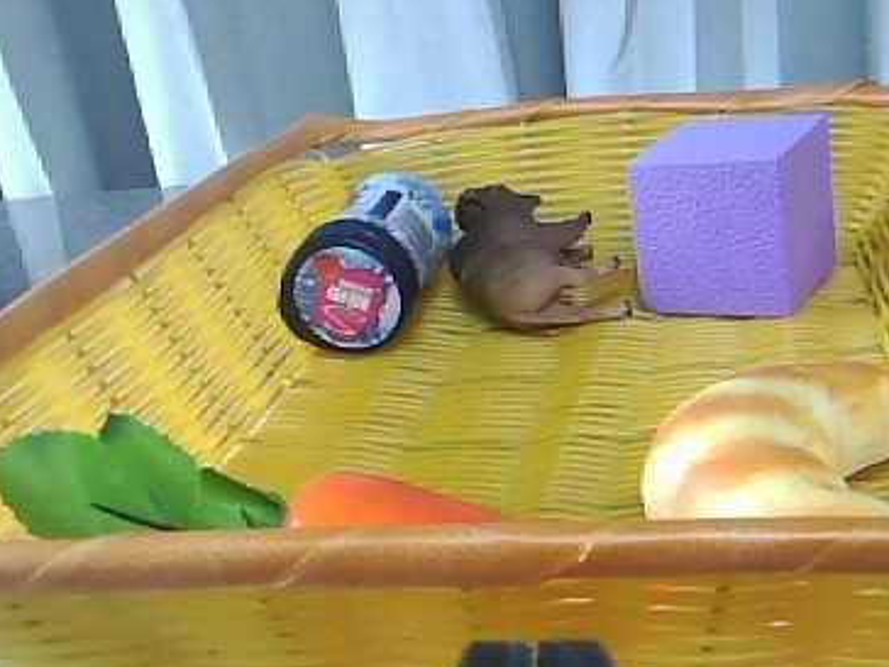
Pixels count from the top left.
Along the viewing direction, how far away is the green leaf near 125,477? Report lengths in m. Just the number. 0.270
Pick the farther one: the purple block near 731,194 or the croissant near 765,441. purple block
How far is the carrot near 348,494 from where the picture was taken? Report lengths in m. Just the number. 0.267
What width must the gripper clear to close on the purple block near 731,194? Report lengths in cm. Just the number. 7.7
